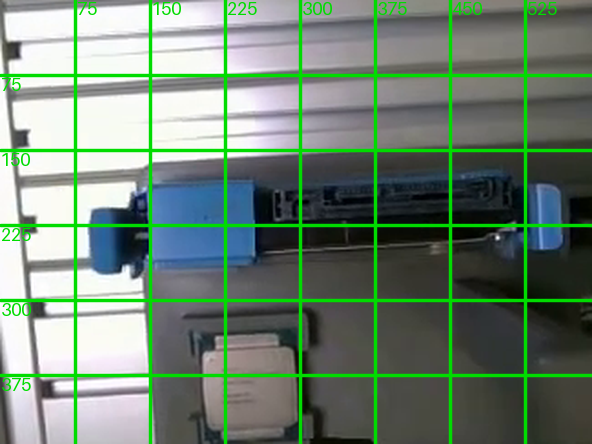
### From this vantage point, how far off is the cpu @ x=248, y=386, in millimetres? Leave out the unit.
312

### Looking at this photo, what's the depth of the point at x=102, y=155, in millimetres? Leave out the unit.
327

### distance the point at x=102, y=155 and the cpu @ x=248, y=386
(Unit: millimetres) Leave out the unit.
123

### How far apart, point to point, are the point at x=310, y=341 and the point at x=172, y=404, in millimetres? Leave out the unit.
70

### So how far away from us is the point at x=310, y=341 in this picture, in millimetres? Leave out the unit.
326

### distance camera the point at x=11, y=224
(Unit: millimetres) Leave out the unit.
327

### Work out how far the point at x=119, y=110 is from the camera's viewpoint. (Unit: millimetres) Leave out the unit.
326

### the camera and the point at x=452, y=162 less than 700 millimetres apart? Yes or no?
Yes

